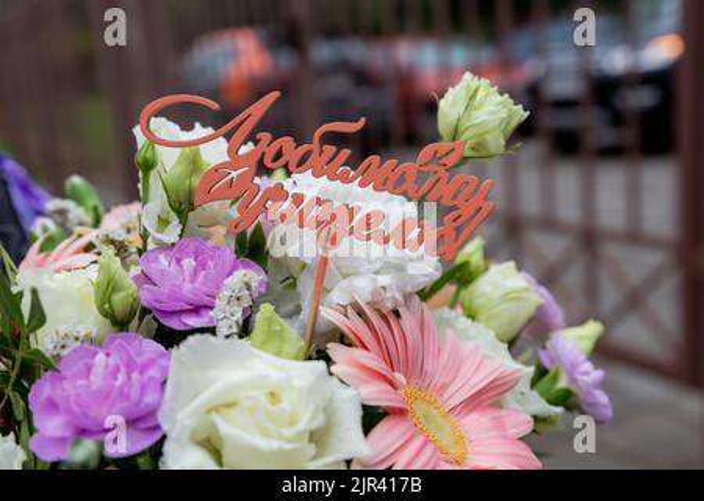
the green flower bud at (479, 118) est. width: 3.3 cm.
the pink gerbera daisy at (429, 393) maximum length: 10.9 cm.
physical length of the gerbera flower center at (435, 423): 3.8 cm.
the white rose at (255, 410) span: 7.5 cm.
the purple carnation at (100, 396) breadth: 6.1 cm.
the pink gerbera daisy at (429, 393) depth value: 64.9 cm.
